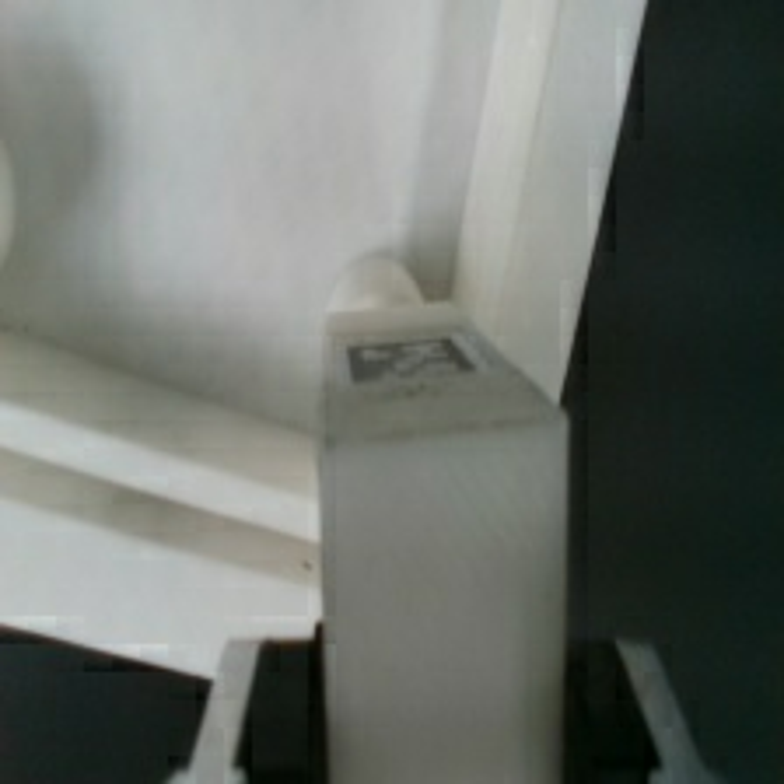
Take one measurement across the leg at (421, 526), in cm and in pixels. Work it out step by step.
True size: about 3.0 cm
Opposite edges: (323, 526), (565, 526)
Size in the image = 565 - 323 = 242 px
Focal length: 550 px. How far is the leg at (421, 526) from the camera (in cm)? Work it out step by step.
Depth = focal length * true size / size in the image = 550 * 3.0 / 242 = 6.8 cm
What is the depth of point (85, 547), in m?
0.138
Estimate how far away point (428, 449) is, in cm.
6.4
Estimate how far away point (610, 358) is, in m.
0.176
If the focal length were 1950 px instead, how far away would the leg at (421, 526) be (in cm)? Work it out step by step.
Depth = focal length * true size / size in the image = 1950 * 3.0 / 242 = 24.2 cm
